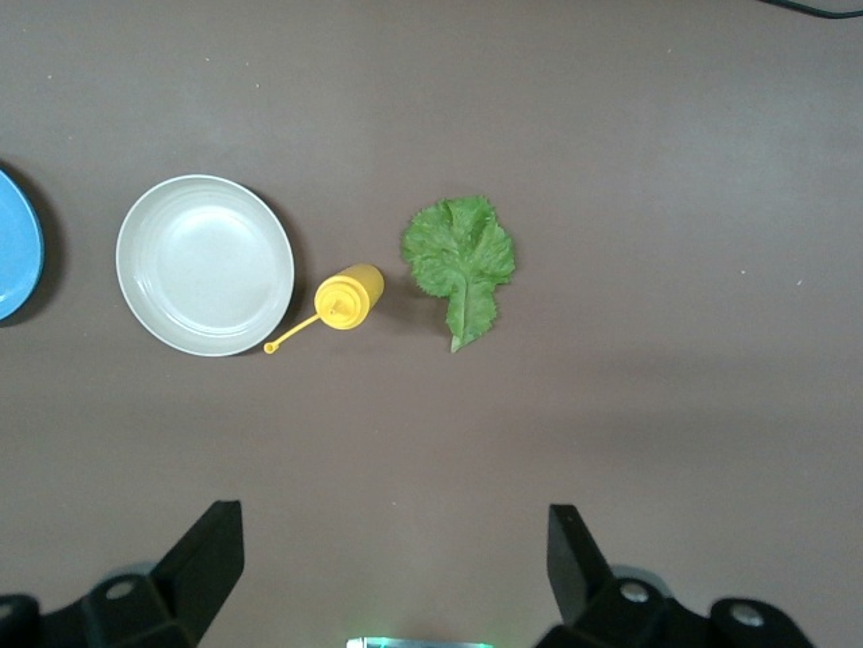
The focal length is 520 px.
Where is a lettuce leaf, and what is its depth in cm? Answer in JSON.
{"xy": [456, 249], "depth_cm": 56.5}
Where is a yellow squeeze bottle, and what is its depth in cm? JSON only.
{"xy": [345, 297], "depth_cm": 43.8}
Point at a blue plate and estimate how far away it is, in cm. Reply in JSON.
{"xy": [22, 249], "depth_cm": 57.9}
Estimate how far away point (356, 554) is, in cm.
65.8
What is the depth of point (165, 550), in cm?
66.6
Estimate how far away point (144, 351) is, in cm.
61.4
